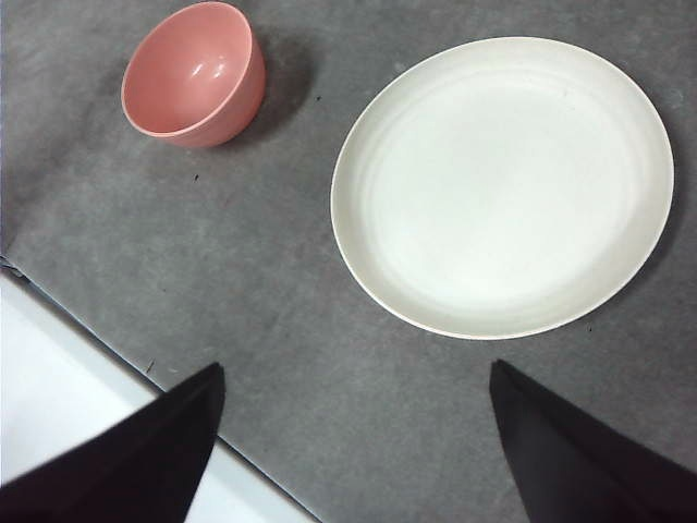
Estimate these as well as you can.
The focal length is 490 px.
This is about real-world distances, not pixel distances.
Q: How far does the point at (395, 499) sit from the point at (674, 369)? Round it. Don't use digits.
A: seventeen centimetres
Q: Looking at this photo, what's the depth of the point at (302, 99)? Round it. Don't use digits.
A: forty centimetres
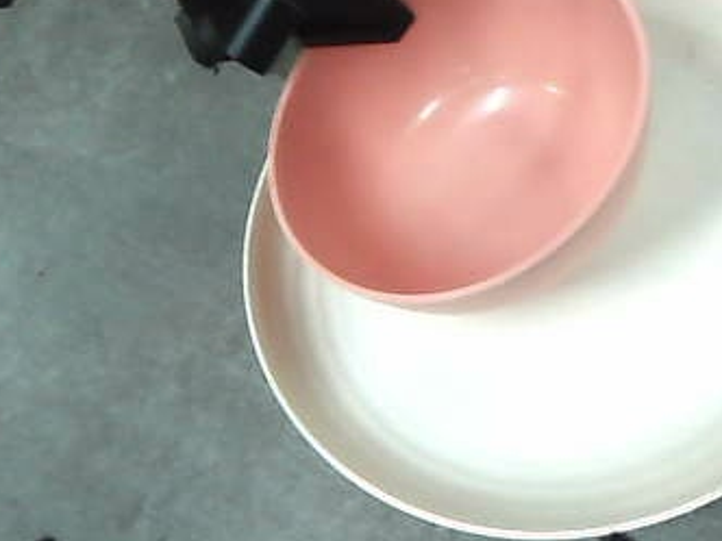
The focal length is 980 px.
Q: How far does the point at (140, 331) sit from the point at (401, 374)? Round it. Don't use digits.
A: eleven centimetres
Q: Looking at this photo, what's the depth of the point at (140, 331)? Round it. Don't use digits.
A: thirty-seven centimetres
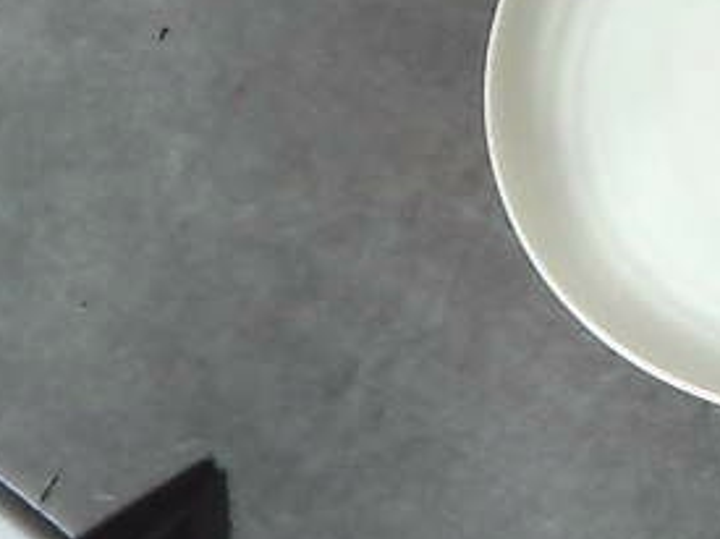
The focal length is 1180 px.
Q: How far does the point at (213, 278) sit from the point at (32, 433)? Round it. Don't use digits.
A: eight centimetres
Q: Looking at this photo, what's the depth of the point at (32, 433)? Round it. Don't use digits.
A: forty centimetres
